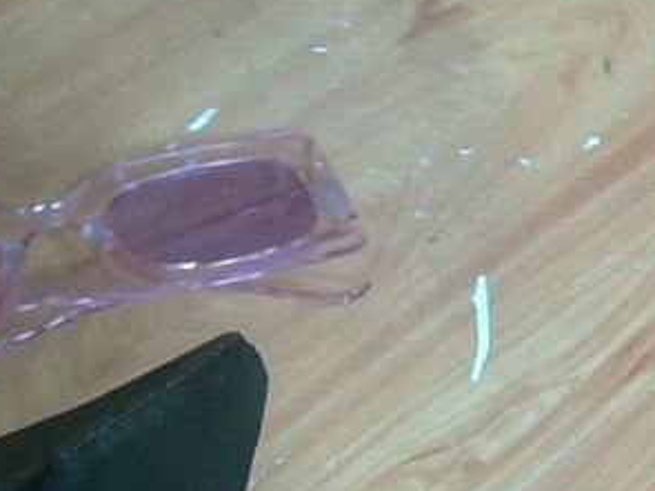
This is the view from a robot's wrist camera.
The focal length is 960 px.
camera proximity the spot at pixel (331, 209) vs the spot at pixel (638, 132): the spot at pixel (331, 209)
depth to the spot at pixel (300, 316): 0.286 m
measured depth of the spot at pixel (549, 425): 0.318 m
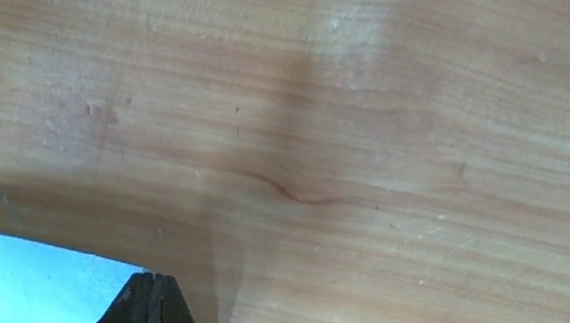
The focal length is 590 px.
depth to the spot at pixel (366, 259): 0.175 m
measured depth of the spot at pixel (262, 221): 0.171 m
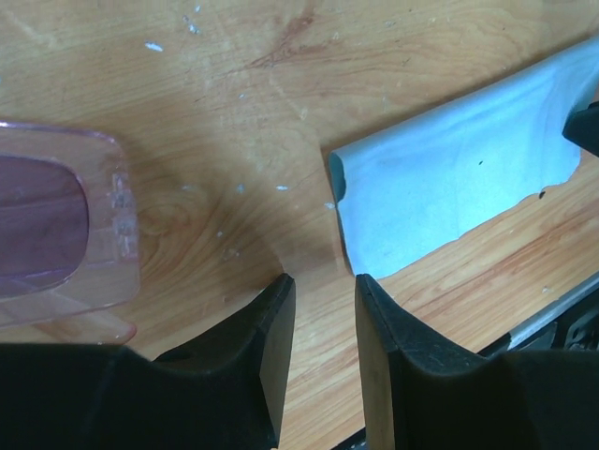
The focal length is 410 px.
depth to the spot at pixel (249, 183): 0.129 m
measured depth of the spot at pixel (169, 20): 0.101 m
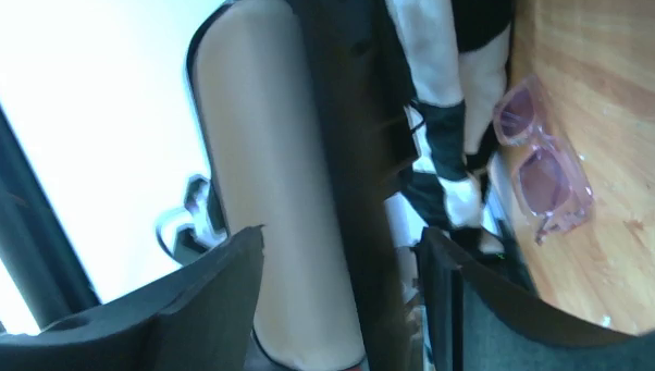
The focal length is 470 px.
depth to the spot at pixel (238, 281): 0.119 m
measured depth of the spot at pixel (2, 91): 0.965 m
